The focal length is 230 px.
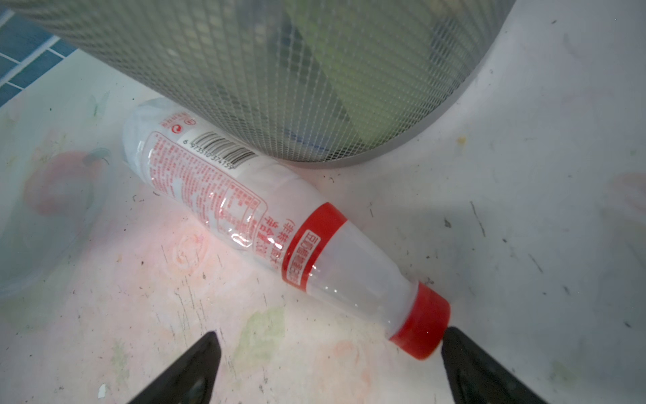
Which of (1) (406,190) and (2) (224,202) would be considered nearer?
(2) (224,202)

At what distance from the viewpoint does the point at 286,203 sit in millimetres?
109

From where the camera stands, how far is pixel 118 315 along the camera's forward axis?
20.5 cm

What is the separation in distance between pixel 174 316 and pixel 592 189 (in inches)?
10.90

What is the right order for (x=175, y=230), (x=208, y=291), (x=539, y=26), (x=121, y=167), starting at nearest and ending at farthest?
(x=539, y=26) → (x=208, y=291) → (x=175, y=230) → (x=121, y=167)

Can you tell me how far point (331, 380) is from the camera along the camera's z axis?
0.14 meters

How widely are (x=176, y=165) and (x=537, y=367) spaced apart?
204 millimetres

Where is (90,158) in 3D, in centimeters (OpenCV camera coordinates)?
(-27.5, -5.8, 26.2)

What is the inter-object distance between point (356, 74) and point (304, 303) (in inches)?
4.89

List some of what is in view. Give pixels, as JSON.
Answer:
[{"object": "clear plastic bottle", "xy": [245, 209]}]

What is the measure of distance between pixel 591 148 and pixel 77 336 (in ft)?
1.36

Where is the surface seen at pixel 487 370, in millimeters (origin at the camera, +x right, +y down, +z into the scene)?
(49, 46, 70)

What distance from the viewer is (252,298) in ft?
0.53

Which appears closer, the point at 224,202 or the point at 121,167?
the point at 224,202

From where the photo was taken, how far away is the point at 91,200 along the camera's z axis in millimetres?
248

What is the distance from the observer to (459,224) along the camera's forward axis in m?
0.12

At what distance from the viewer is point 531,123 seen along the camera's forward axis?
0.400ft

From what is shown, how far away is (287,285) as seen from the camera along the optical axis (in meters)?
0.15
